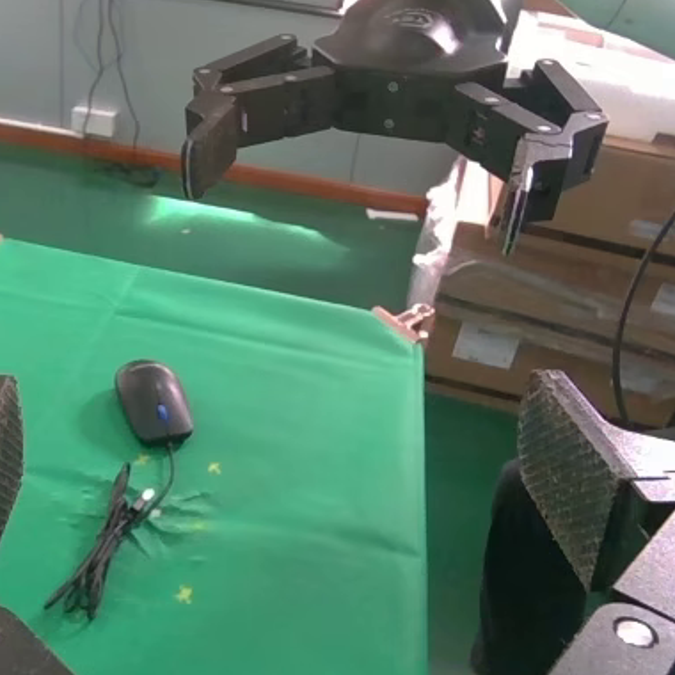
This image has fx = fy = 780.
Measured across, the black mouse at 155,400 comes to 0.055 m.
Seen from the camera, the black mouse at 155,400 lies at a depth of 0.689 m.
